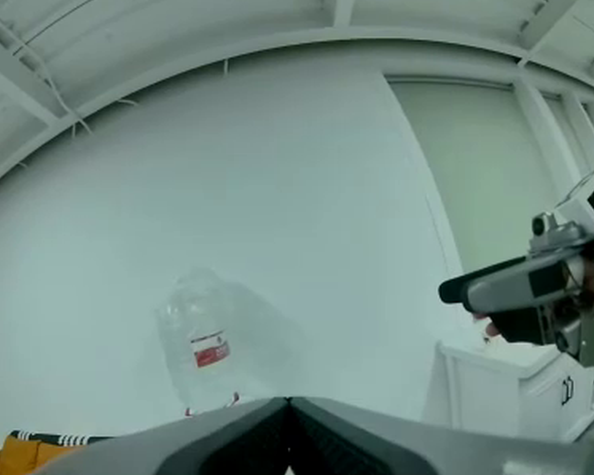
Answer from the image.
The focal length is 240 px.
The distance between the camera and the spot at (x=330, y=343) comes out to 1080 millimeters.
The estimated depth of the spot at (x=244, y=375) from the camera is 1035 millimeters.
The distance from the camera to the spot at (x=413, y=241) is 1197 millimeters.
